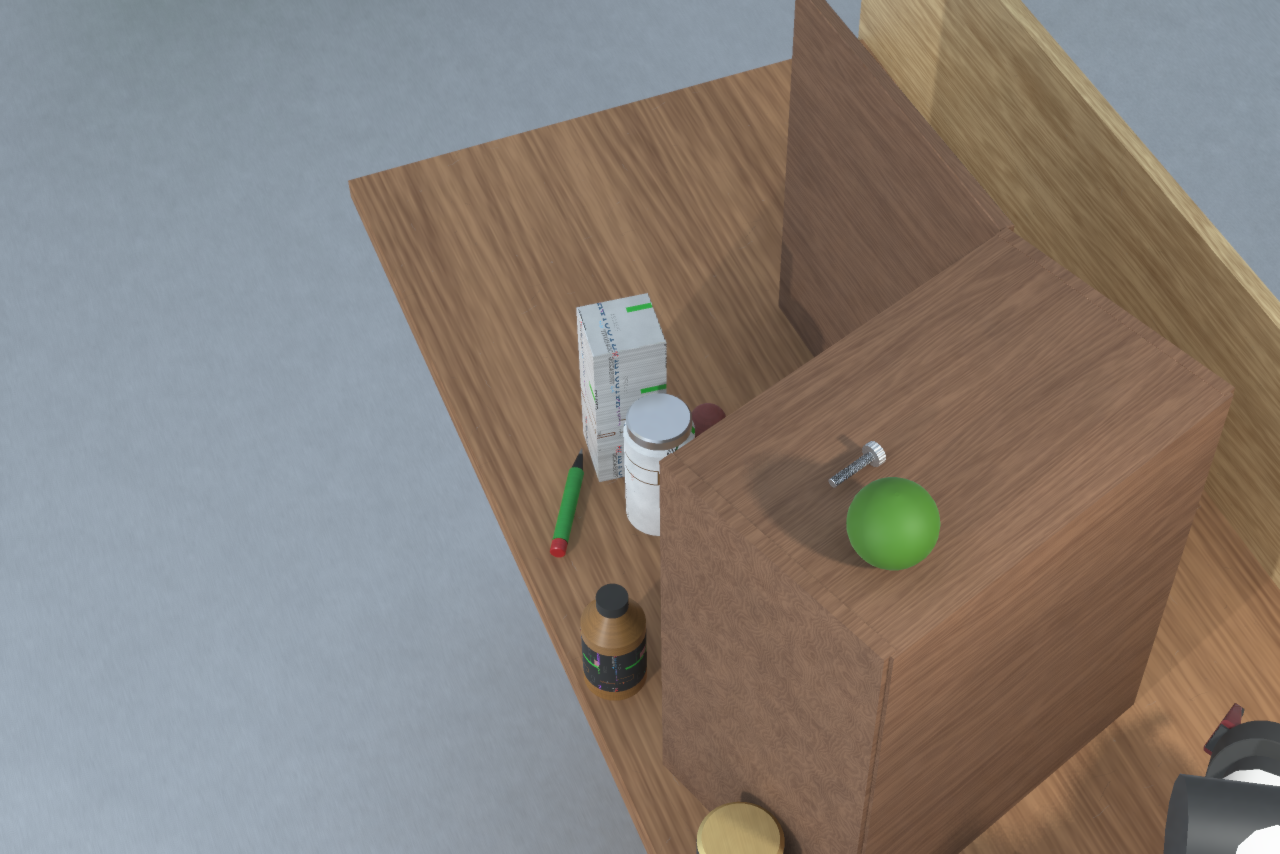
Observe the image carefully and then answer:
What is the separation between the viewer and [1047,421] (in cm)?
151.9

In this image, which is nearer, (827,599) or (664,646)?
(827,599)

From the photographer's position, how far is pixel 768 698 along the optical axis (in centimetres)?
156.8

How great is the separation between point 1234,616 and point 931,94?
76.6 cm

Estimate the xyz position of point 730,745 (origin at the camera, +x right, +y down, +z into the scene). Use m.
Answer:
(0.077, 0.270, 1.681)

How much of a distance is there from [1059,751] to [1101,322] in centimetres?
43.2

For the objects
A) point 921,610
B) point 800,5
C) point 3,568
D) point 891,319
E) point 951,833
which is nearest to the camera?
point 921,610

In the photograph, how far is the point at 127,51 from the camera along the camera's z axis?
3.701m

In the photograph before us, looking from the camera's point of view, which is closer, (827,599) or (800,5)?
(827,599)

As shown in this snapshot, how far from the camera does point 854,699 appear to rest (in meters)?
1.448

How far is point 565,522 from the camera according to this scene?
2.001m

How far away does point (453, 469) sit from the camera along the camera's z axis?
3033 millimetres

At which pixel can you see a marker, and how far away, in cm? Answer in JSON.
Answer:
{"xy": [568, 508], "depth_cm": 201.2}

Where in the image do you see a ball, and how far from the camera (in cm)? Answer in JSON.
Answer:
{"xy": [893, 523], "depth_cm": 138.2}

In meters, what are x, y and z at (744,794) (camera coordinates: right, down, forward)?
(0.090, 0.318, 1.714)

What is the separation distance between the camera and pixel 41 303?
3.277 m

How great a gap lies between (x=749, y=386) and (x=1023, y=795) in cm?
55.7

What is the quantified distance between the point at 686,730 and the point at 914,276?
1.550 ft

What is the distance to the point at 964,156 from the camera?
2.338 m
